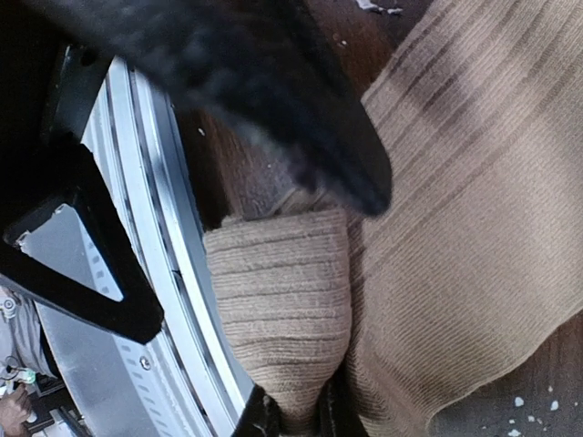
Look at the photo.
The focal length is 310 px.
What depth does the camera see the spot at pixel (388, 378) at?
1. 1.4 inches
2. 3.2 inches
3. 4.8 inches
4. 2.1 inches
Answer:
2
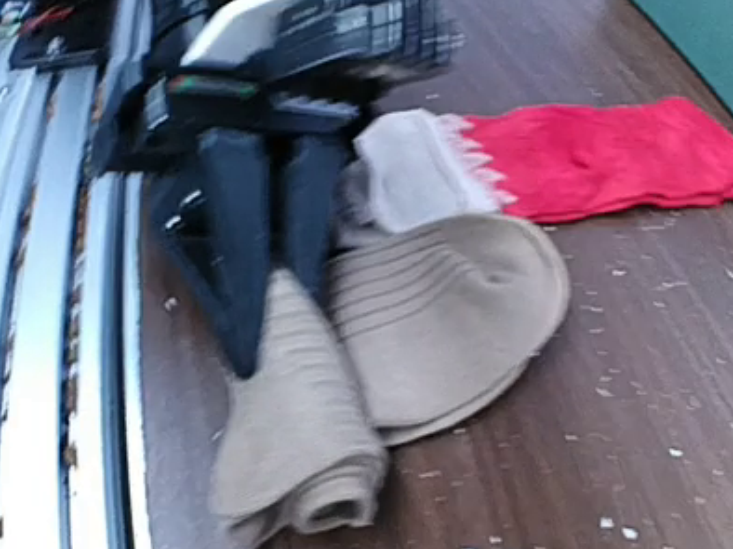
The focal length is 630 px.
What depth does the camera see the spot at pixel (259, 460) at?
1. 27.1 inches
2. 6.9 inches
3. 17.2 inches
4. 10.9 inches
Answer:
2
